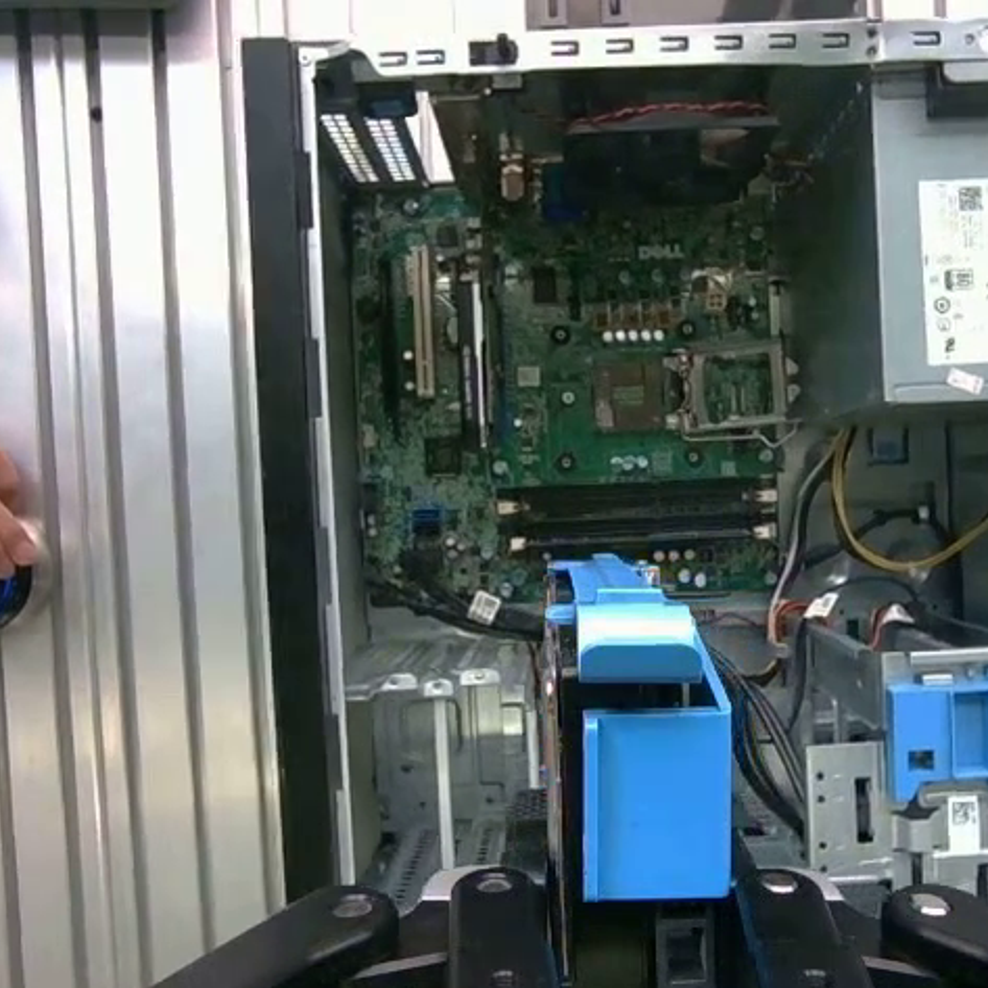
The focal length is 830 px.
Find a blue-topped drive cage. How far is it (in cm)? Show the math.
Location: (644, 709)
Endpoints: (557, 730), (728, 725)
Size in pixels = √((728 - 557)² + (730 - 725)²) = 171 px
Actual size ≈ 2.3 cm
Distance = focal length · actual size / size in pixels = 830 · 2.3 / 171 = 11.2 cm
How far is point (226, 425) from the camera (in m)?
0.50
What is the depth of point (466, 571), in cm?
48.4
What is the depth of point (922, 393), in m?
0.35
